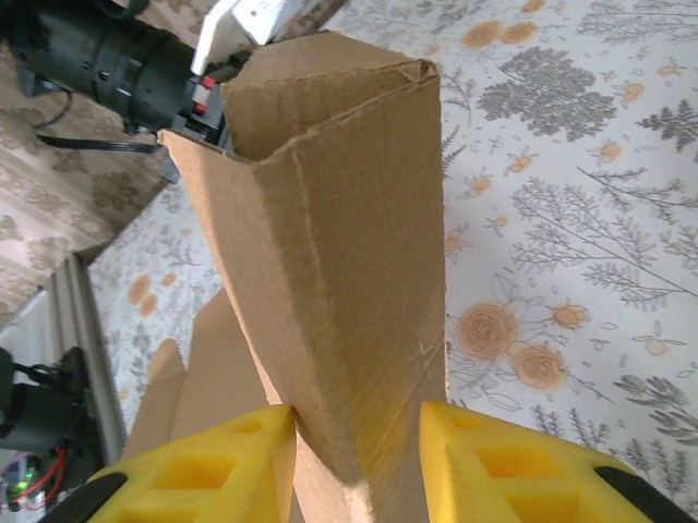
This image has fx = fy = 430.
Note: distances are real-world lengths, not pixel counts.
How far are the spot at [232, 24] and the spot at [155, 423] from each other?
34.4 centimeters

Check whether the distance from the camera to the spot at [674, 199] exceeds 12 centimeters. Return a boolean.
True

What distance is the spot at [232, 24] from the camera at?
22.4 centimeters

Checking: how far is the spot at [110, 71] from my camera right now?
23.5 centimeters

